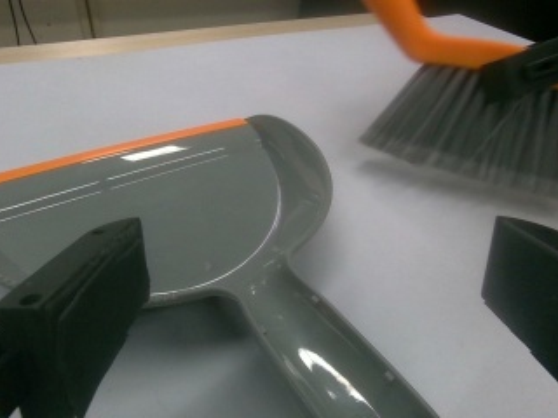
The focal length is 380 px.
What's the range from the camera to the handle at (318, 347)? Use cm.
12.1

Estimate how far the handle at (318, 347) lies from pixel (79, 148) in the physical scene. Use cm.
19.8

Order pixel (51, 86) and pixel (79, 148) by distance to the camera: which is closest?
pixel (79, 148)

